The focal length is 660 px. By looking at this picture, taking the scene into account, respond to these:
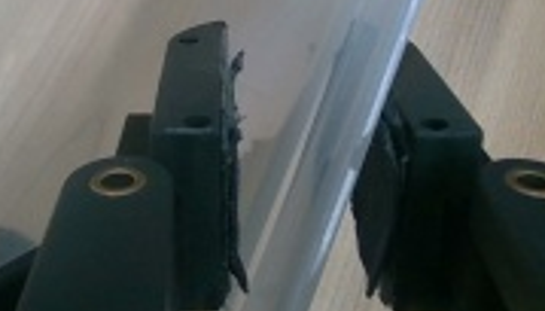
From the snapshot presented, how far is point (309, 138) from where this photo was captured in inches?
3.46

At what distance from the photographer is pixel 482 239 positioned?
7.2cm

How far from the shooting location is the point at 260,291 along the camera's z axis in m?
0.087

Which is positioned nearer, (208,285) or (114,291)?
(114,291)

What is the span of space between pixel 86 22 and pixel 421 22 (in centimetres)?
9.7

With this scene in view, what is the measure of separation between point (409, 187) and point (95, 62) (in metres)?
0.110

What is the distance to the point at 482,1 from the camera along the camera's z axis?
0.204 m

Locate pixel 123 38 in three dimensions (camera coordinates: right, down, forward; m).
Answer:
(-0.039, -0.031, 0.169)

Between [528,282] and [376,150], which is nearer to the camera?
[528,282]

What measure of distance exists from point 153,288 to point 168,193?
1.4 centimetres

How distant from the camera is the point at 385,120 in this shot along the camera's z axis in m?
0.085

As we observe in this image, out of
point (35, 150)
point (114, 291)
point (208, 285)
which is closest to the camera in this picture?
point (114, 291)

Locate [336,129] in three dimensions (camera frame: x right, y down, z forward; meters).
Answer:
(0.008, -0.003, 0.086)

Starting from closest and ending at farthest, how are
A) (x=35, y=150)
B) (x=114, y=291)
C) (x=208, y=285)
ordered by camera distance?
(x=114, y=291) → (x=208, y=285) → (x=35, y=150)

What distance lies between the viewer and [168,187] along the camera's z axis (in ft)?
0.232

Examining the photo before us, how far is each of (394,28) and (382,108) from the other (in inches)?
0.40

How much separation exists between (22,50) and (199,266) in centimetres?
10.6

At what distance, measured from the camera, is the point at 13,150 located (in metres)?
0.158

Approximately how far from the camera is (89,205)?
0.068 meters

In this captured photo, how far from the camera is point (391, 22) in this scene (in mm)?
82

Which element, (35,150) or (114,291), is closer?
(114,291)

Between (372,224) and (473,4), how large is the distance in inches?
5.35

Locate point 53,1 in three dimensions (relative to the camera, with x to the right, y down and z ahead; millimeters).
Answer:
(-57, -40, 165)
